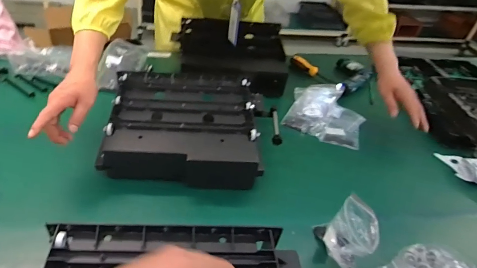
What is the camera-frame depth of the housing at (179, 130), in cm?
79.3
